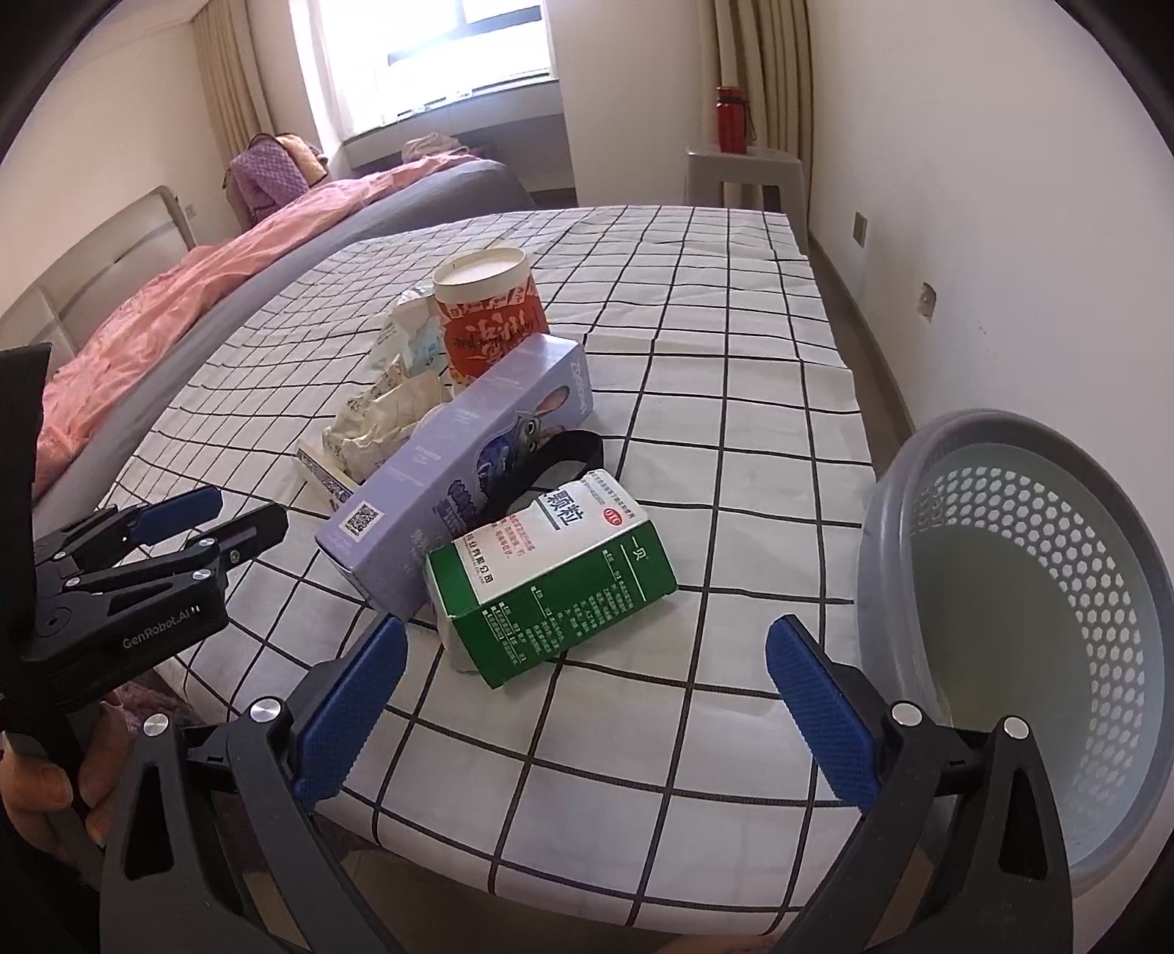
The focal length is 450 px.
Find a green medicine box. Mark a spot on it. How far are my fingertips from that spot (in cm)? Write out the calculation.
Where the fingertips would meet: pixel (592, 616), depth ≈ 12.9 cm
Green medicine box: pixel (558, 580), depth ≈ 14.8 cm
Forward = object depth − fingertip depth = 14.8 − 12.9 = 1.9 cm
Right of the fingertips ≈ -1.1 cm
Down from the fingertips ≈ -0.7 cm
Straight-line distance = √(forward² + right² + down²) = √(1.9² + (-1.1)² + (-0.7)²) = 2.3 cm
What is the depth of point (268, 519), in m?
0.155
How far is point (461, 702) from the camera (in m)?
0.147
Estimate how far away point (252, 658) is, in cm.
16.0
